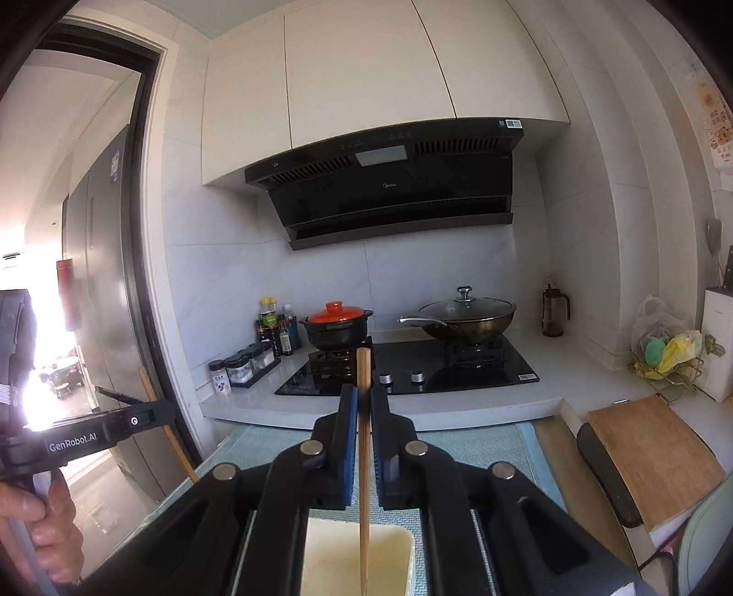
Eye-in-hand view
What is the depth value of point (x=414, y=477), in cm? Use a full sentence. The camera sees point (x=414, y=477) at a depth of 7.0 centimetres.
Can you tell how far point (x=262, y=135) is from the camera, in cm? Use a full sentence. Point (x=262, y=135) has a depth from the camera of 72.4 centimetres.
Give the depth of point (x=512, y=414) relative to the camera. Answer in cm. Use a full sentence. Point (x=512, y=414) has a depth from the camera of 54.2 centimetres.
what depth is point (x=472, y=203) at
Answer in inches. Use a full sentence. The depth of point (x=472, y=203) is 35.0 inches.
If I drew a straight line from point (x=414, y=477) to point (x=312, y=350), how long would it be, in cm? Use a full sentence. Between point (x=414, y=477) and point (x=312, y=350), the distance is 111.9 centimetres.
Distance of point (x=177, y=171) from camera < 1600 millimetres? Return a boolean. true
